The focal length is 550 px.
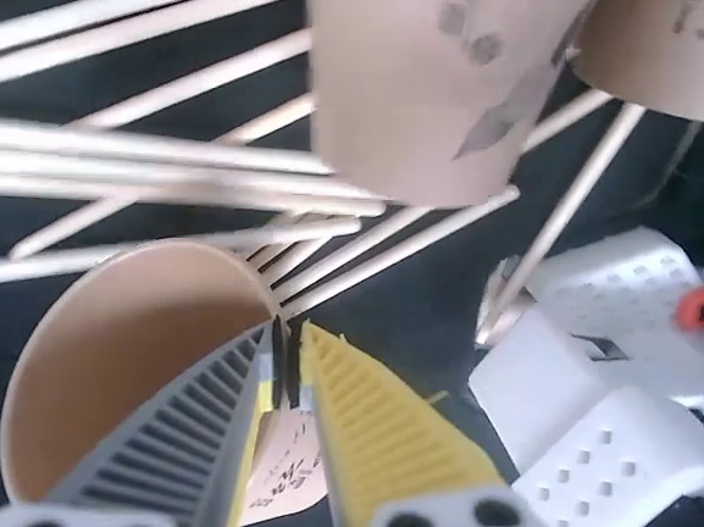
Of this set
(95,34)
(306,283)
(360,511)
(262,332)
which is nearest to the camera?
(360,511)

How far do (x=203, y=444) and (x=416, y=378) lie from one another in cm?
18.2

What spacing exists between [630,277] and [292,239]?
0.458ft

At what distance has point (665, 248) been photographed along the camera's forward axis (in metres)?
0.228

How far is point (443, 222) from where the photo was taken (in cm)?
21.6

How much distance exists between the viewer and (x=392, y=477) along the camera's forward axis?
8.8cm

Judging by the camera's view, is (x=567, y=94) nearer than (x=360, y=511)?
No

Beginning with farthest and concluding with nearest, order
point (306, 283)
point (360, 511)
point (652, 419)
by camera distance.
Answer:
point (306, 283)
point (652, 419)
point (360, 511)

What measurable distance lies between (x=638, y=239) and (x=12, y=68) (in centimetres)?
23.6

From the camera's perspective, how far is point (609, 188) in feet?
0.744

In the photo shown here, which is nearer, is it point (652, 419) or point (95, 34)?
point (95, 34)

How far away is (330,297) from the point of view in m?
0.222

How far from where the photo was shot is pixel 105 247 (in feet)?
0.629

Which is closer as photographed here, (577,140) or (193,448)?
(193,448)

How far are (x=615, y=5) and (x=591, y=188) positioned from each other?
0.088 metres

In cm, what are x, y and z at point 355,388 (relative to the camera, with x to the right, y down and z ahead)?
(0.1, 2.5, 11.2)

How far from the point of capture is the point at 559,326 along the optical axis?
0.760 ft

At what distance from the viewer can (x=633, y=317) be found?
241 millimetres

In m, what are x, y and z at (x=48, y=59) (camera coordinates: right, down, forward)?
(-0.088, -0.059, 0.158)

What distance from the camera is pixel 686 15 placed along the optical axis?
136 millimetres

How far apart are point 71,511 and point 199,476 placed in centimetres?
2.0

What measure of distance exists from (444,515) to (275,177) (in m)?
0.134

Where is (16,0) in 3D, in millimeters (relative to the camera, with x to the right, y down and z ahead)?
(-93, -73, 149)
